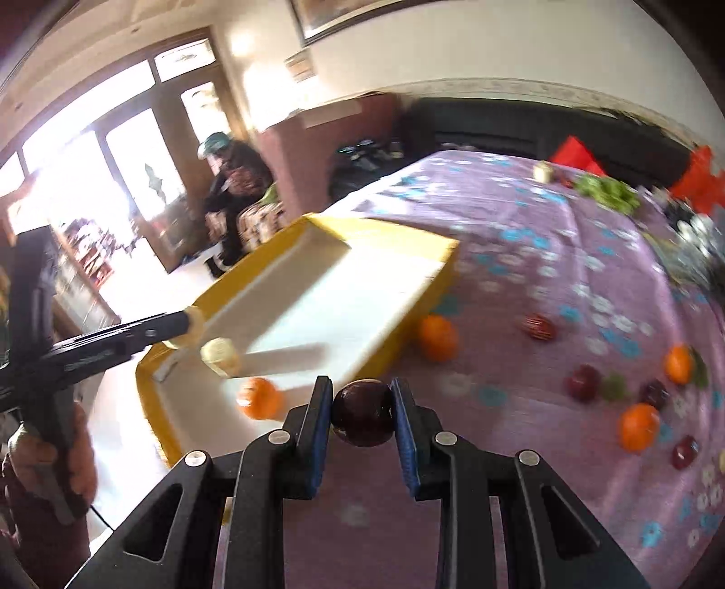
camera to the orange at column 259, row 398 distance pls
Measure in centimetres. 19.6 centimetres
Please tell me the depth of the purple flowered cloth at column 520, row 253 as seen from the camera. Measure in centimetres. 28.0 centimetres
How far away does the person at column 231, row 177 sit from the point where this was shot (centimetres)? 178.6 centimetres
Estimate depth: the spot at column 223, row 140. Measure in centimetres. 157.9 centimetres
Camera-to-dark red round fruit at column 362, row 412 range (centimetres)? 10.3 centimetres
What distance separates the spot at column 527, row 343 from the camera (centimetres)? 20.3 centimetres
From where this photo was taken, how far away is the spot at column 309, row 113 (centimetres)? 109.1 centimetres
